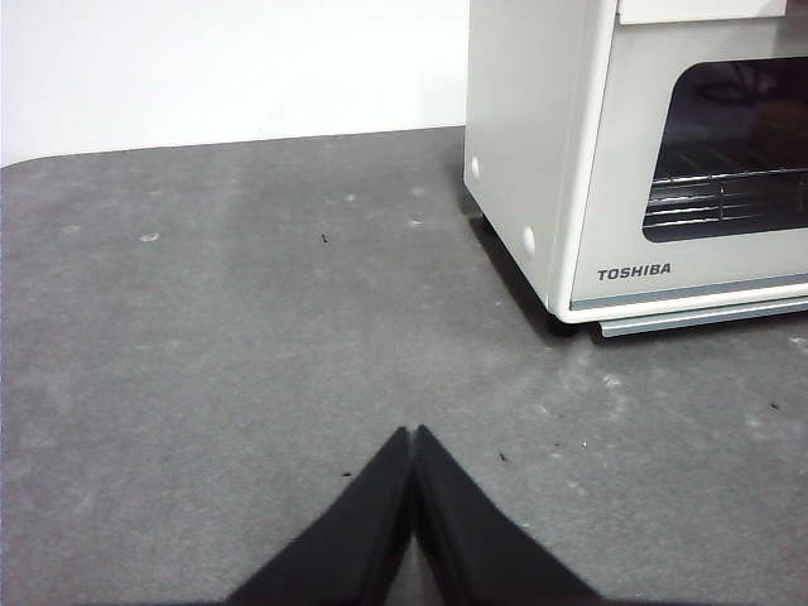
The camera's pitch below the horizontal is 33°.
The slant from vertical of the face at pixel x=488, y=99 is 1°.
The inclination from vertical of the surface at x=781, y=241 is 2°.
